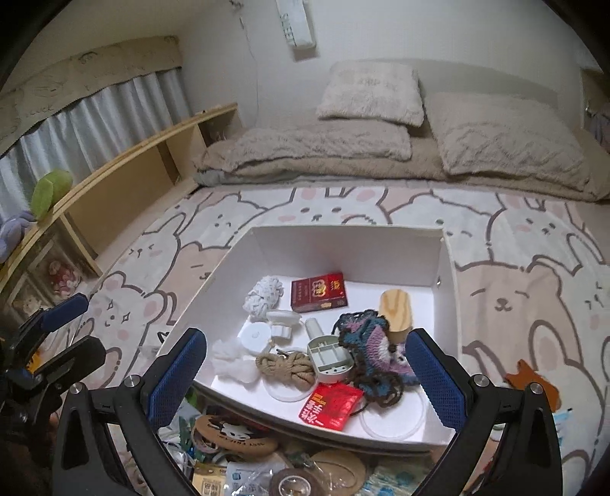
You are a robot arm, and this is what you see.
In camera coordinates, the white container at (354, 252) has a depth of 35 cm.
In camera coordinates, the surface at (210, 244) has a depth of 59 cm.
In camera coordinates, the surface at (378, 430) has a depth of 21 cm.
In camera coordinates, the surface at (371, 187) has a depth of 64 cm.
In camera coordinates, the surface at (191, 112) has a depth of 111 cm.
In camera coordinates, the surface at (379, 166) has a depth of 66 cm.
